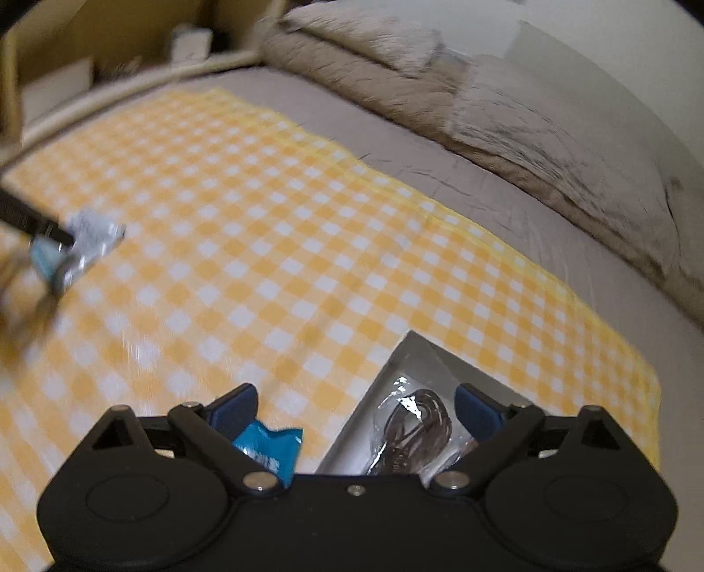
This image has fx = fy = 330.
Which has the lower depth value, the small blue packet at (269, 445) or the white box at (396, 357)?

the small blue packet

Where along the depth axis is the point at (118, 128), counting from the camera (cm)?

34.4 cm

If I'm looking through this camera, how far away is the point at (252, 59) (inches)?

24.7 in

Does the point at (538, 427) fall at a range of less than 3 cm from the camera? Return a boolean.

false

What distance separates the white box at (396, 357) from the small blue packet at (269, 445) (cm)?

10.6 cm

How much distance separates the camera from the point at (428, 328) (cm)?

30.7 cm

